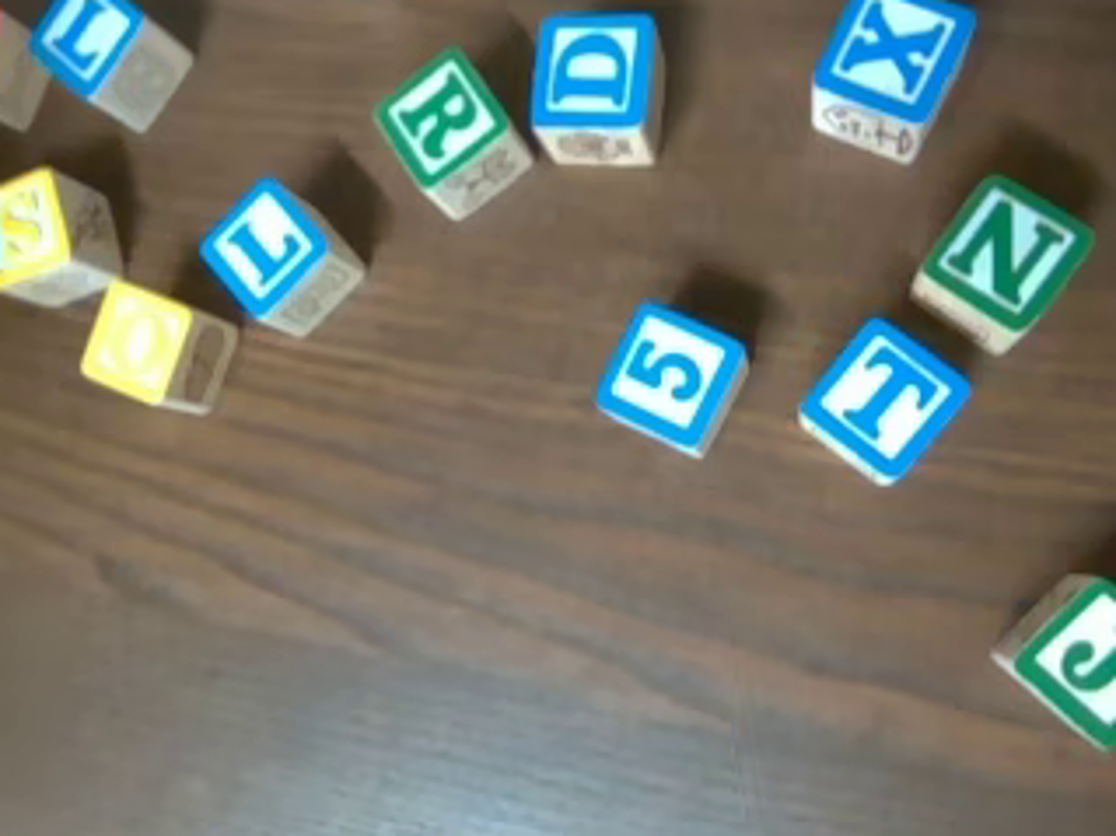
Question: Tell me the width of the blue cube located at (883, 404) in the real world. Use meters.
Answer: ~0.030m

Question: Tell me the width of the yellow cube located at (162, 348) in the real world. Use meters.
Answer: ~0.038m

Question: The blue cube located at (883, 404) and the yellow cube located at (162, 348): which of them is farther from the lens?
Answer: the yellow cube

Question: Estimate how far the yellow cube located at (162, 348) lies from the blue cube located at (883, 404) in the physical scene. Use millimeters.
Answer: ~201mm

